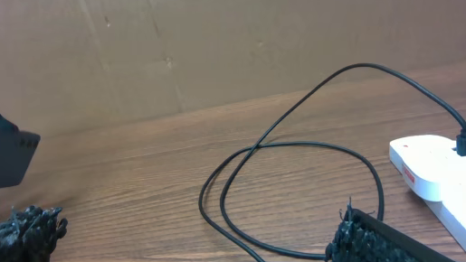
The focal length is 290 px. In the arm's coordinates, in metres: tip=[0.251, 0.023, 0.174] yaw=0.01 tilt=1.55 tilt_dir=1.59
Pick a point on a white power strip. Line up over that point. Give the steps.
White power strip: at (448, 178)
Going straight down, the gripper lands: below the image
Offset right in the image ≈ 0.189 m
Offset up in the image ≈ 0.139 m
Image right, in the arm's axes = (cos(yaw), sin(yaw)) = (cos(0.01), sin(0.01)) = (1.000, 0.010)
Image up, in the arm's axes = (-sin(yaw), cos(yaw)) = (-0.010, 1.000)
Move = offset right * image right + offset up * image up = 0.189 * (1.000, 0.010) + 0.139 * (-0.010, 1.000) = (0.188, 0.141) m
New position = tip + move = (0.251, 0.023) + (0.188, 0.141) = (0.439, 0.164) m
Distance to move = sqrt(0.188^2 + 0.141^2) = 0.235 m
Already lined up (within 0.02 m)? 0.235 >= 0.02, so no
